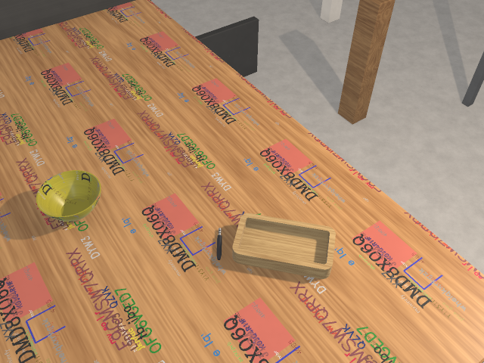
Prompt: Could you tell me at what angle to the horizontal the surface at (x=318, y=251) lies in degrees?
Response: 0

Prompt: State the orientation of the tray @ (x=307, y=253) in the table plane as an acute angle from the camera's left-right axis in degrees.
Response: 12

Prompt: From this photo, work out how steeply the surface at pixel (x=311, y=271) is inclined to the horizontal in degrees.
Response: 89

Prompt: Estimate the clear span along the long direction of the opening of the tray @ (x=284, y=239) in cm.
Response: 11.8

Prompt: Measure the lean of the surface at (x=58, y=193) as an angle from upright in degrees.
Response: 35

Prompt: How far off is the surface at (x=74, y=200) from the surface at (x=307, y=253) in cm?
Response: 35.6

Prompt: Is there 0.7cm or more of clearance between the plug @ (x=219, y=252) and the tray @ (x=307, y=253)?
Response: Yes

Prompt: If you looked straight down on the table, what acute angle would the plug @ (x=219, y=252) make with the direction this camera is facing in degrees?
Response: 1

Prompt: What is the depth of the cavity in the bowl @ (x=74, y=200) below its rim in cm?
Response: 3.7

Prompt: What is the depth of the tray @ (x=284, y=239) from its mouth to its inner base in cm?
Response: 1.5

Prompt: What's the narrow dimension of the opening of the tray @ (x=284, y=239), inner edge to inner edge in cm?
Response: 5.5

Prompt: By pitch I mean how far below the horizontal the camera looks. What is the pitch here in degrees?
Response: 47

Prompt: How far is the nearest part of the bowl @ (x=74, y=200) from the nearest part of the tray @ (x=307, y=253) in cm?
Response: 20.2

